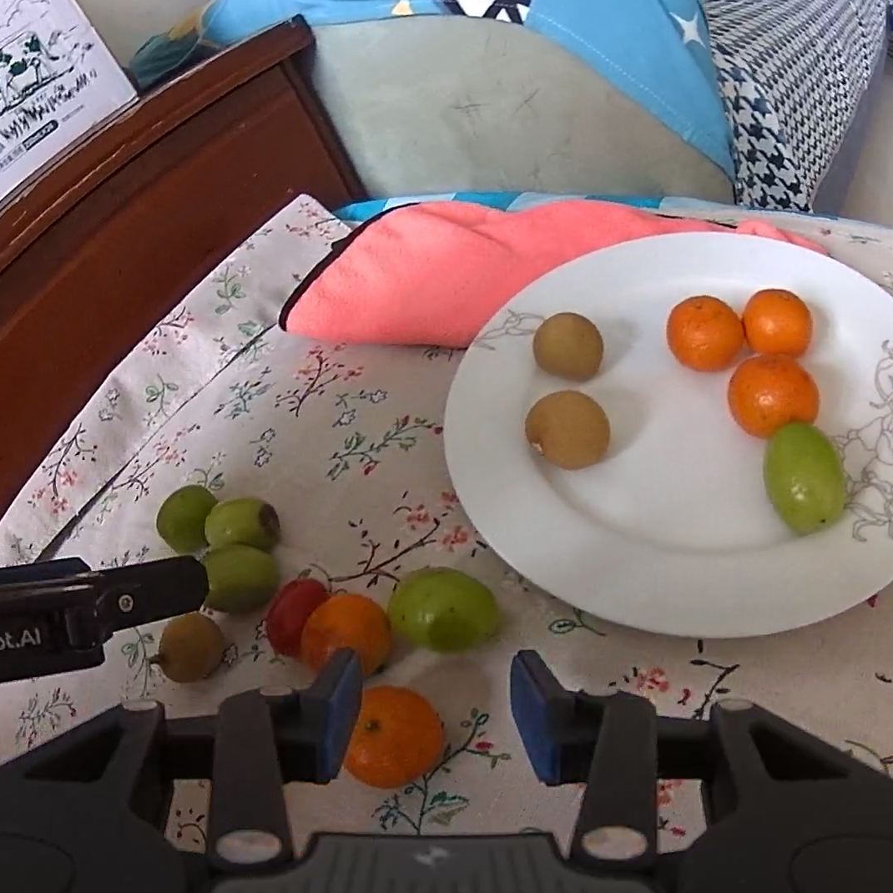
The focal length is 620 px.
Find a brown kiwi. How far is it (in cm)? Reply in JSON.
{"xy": [566, 425], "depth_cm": 21.1}
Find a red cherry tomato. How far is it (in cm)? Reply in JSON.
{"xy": [297, 598], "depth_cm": 22.4}
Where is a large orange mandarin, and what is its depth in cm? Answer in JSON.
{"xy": [395, 745], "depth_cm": 17.2}
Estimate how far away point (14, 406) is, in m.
0.345
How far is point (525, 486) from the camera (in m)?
0.223
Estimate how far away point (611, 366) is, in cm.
24.8
